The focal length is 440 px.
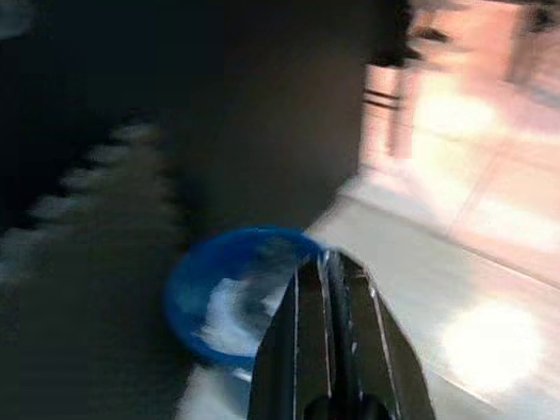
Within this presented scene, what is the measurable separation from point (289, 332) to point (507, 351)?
39.13 inches

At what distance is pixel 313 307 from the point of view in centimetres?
8.5

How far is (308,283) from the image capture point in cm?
9.1

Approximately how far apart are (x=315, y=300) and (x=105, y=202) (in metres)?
0.482

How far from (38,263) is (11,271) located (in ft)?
0.108

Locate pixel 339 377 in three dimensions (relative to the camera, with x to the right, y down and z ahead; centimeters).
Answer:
(1.0, 2.7, 7.2)

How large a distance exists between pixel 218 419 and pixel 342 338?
2.803 feet

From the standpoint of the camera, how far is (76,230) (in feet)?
1.566

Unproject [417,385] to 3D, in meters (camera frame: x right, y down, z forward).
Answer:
(0.022, 0.028, 0.070)

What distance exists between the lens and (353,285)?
0.086 m

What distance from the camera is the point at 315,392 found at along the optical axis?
70mm

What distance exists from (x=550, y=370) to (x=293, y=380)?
101.9cm

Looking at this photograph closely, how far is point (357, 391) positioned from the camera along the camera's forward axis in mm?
70

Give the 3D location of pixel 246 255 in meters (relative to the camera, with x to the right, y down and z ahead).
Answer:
(-0.064, 0.087, 0.859)

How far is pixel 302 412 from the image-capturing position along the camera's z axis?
6.8 centimetres

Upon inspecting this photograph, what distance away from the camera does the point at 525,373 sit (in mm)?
876

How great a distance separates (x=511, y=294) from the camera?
1.010m

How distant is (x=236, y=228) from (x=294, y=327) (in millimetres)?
844
